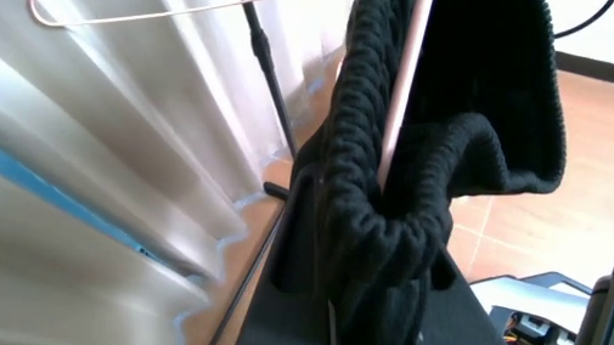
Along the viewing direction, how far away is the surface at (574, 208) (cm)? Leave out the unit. 135.9
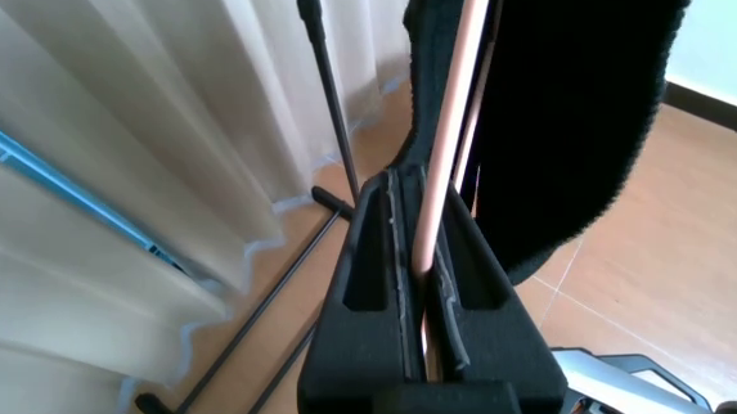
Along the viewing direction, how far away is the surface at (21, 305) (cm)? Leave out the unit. 71.9
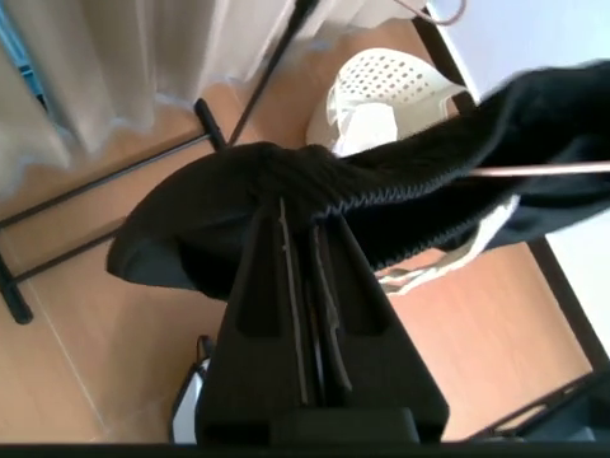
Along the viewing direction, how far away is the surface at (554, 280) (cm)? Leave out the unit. 174.2
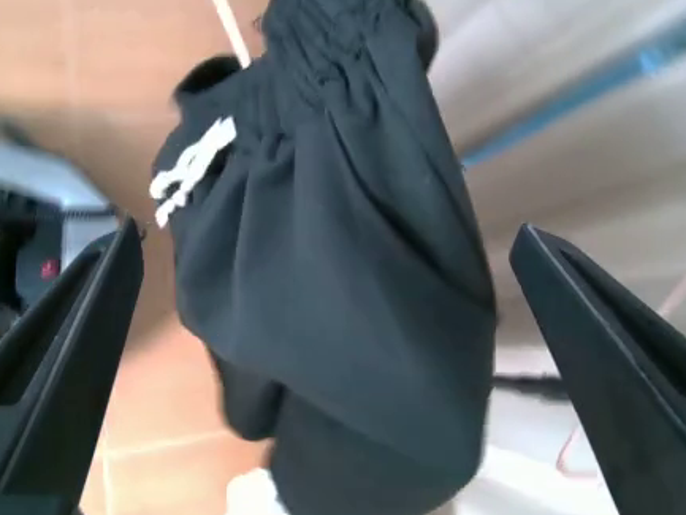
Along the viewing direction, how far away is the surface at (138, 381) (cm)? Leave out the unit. 120.5
